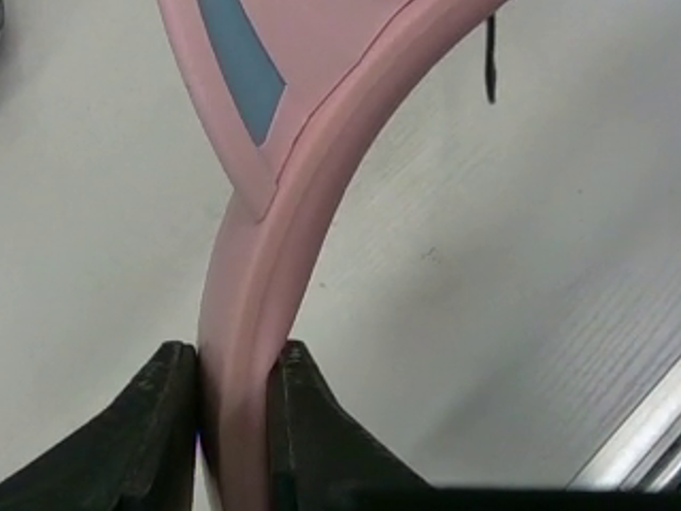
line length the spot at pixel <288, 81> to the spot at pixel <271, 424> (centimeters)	4.8
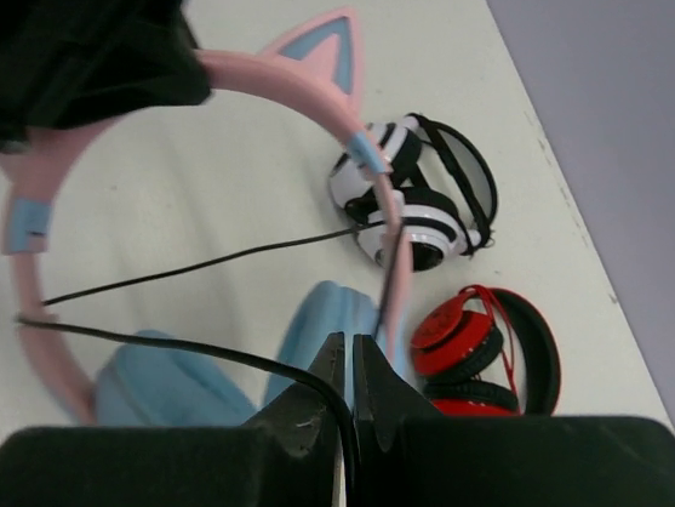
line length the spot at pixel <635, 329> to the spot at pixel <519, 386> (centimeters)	22.2
